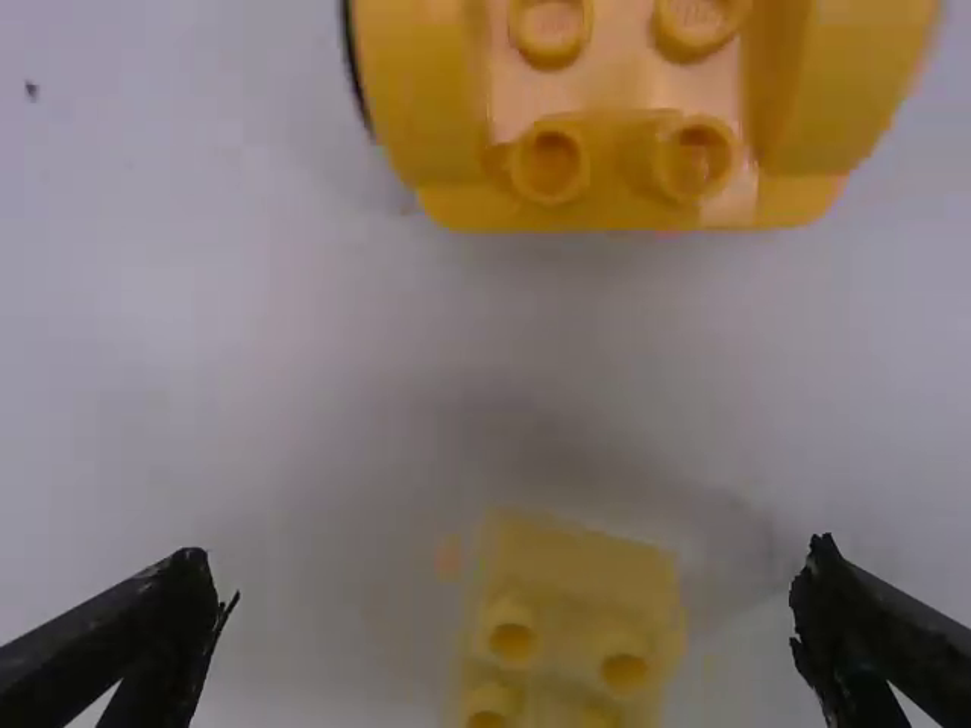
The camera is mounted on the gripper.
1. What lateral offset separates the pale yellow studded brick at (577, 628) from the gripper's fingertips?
1 centimeter right
